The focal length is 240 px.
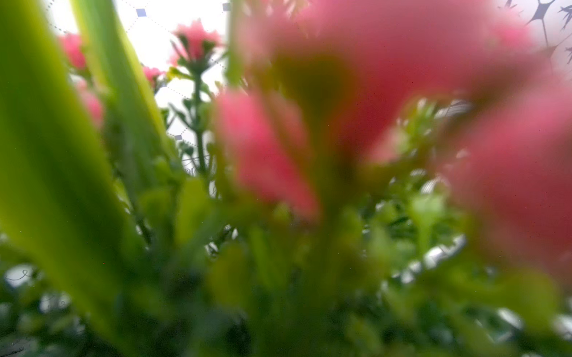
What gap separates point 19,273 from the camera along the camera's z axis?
0.204 feet

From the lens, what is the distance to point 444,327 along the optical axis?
0.213 ft

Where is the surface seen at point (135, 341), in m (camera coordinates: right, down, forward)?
(-0.039, 0.039, 0.065)

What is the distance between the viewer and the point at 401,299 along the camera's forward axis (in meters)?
0.07

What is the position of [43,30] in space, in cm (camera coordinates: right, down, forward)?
(-5.0, -2.9, 4.7)

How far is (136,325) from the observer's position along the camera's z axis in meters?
0.07

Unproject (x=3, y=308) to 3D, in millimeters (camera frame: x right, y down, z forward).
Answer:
(-71, 31, 63)

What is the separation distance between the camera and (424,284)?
65 mm

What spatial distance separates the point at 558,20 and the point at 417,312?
50.3cm

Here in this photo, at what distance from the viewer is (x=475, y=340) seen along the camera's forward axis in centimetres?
6.3

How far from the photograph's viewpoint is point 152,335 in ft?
0.21

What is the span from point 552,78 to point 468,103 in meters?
0.01

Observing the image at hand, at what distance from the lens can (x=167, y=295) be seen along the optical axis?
6.7cm

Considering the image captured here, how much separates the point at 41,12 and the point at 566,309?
12.5 centimetres

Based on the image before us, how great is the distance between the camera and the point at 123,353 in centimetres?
6.5
